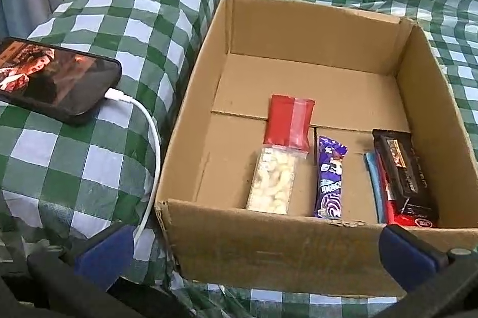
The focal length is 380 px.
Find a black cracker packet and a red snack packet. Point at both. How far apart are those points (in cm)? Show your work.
Black cracker packet: at (394, 146), depth ≈ 41.6 cm
Red snack packet: at (289, 114), depth ≈ 46.4 cm
Offset in the image plane ≈ 12.4 cm
Depth offset = 46.4 - 41.6 = 4.8 cm
Straight-line distance = √(offset in the image plane² + depth offset²) = √(12.4² + 4.8²) = 13.3 cm
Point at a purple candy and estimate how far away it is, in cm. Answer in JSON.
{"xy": [332, 152], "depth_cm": 41.3}
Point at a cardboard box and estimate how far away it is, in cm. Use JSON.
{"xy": [369, 70], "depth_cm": 55.3}
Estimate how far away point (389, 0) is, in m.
0.690
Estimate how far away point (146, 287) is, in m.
0.321
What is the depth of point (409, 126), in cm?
47.8
